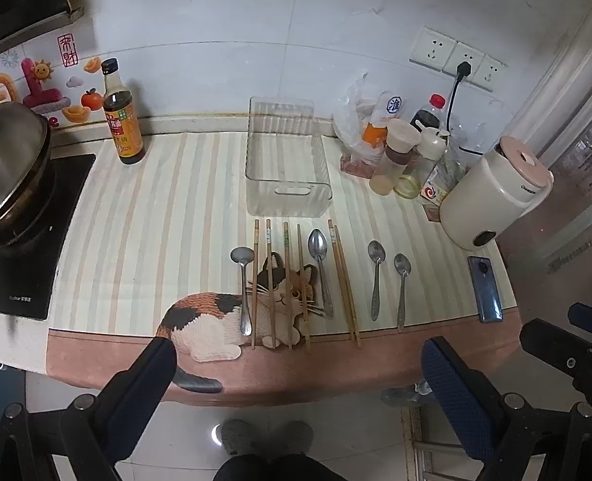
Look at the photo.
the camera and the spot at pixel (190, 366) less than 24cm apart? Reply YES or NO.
NO
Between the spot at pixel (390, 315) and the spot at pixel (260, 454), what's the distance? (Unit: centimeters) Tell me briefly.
They're about 87.4cm apart.
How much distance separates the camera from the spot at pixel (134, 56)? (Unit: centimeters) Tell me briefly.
Around 45.0cm.
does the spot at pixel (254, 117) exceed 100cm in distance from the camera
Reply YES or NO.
NO
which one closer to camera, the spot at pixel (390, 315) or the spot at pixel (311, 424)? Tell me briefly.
Looks like the spot at pixel (390, 315).
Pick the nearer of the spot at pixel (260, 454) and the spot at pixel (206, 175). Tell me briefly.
The spot at pixel (206, 175).
